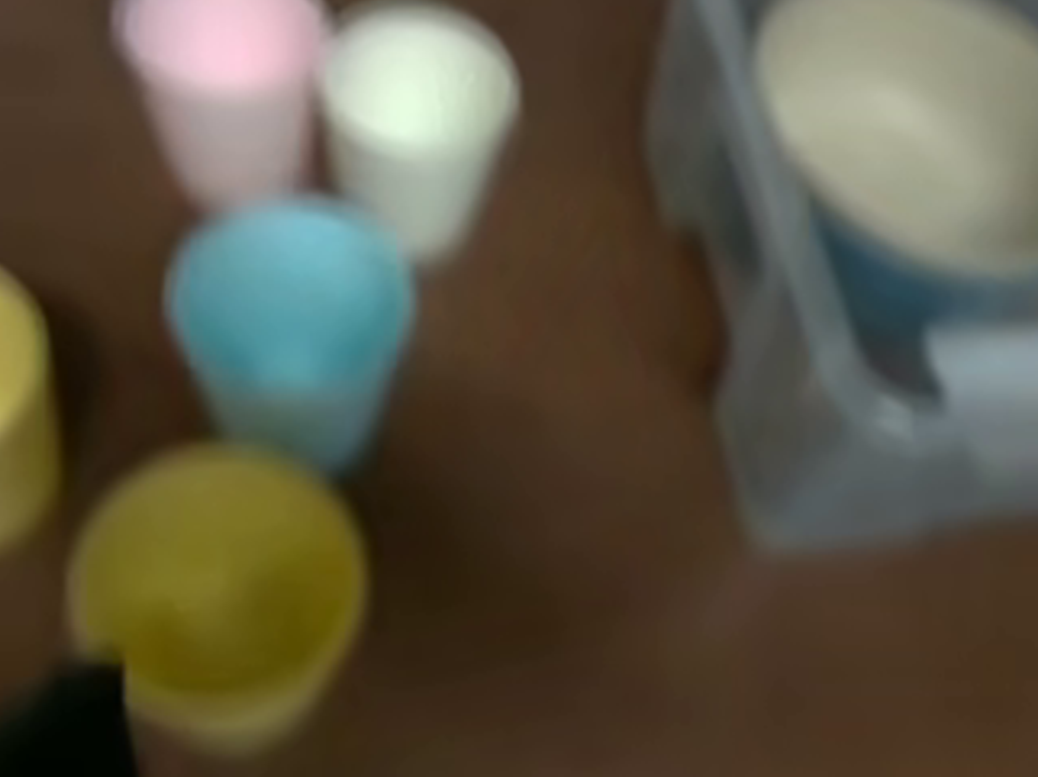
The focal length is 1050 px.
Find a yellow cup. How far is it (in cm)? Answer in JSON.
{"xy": [220, 559], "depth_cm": 34.6}
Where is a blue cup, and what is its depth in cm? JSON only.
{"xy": [291, 298], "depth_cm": 38.1}
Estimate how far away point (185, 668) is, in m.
0.347
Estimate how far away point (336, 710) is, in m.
0.356
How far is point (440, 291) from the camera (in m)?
0.462
